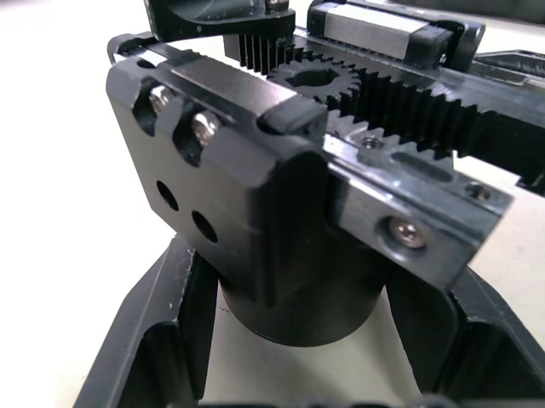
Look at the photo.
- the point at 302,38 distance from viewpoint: 2.9 inches.
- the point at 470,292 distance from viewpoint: 2.5 inches.
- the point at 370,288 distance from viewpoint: 3.1 inches.
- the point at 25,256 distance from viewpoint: 4.5 inches.
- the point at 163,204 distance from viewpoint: 2.5 inches.
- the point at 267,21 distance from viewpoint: 2.7 inches.
